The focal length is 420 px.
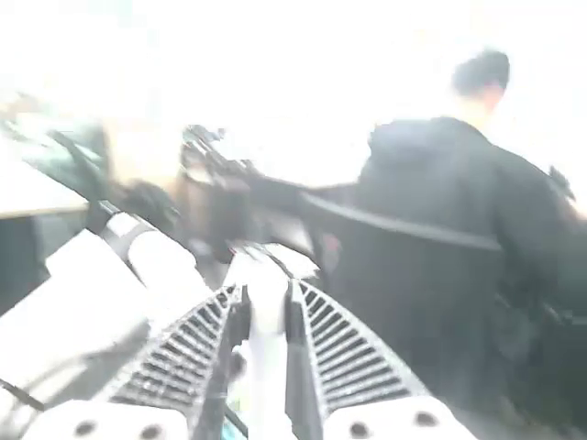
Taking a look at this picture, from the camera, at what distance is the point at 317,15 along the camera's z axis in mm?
2446

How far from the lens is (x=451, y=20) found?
2035mm

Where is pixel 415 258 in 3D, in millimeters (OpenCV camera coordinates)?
(228, 79, 752)

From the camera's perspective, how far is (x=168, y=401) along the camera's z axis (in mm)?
80

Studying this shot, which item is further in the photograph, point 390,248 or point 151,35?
point 151,35

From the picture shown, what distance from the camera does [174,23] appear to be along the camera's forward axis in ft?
8.792

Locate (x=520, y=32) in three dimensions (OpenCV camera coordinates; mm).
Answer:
(986, -773, 1773)

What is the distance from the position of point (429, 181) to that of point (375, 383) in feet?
2.438

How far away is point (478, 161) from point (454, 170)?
0.143 ft

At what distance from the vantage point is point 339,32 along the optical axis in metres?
2.387

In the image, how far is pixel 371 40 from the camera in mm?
2290

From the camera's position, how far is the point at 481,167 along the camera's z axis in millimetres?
749

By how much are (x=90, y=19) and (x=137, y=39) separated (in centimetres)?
27.7

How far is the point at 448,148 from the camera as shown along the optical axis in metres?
0.779

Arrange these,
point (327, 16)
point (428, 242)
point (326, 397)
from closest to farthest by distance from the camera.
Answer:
point (326, 397)
point (428, 242)
point (327, 16)

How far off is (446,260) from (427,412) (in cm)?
70.8

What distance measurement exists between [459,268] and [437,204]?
12.1cm

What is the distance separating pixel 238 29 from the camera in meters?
2.661

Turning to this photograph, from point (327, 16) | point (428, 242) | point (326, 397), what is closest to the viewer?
point (326, 397)

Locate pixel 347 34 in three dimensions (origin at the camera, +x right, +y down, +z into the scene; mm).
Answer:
(333, -1019, 2366)

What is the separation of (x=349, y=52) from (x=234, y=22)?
0.818 m

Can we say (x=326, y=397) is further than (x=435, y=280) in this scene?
No

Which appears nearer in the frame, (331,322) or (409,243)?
(331,322)
